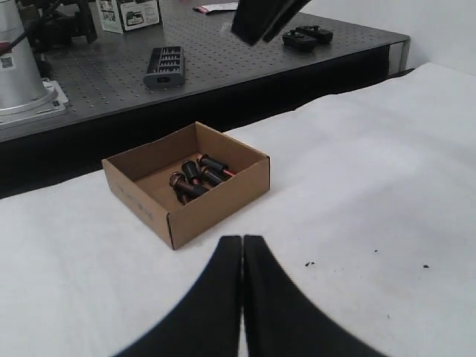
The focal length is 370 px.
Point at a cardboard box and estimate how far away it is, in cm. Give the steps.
Position in the image: (137, 172)
Opposite edges: (131, 210), (238, 142)
Apparent span = sqrt((238 - 131)**2 + (210 - 142)**2) = 127 px
Real span ~ 15.3 cm
Depth = focal length * real span / apparent span = 370 * 15.3 / 127 = 44.6 cm
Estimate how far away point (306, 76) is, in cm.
71.2
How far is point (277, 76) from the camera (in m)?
0.675
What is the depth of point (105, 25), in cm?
99.0
